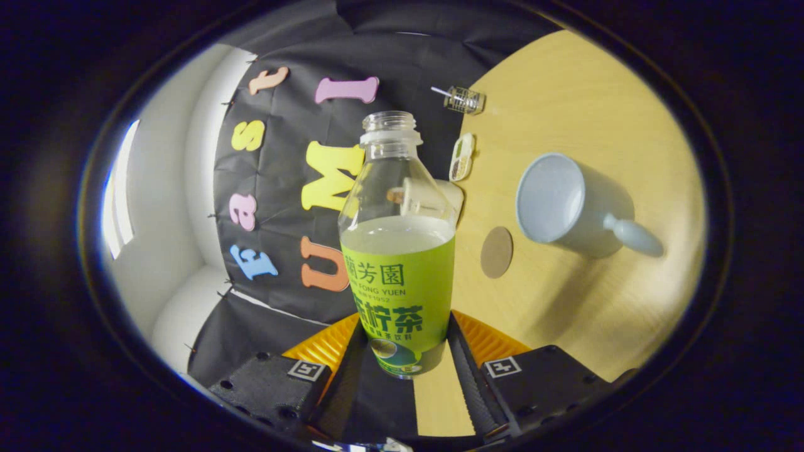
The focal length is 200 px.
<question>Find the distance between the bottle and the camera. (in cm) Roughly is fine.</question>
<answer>approximately 9 cm</answer>
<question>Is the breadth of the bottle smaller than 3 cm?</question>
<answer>no</answer>
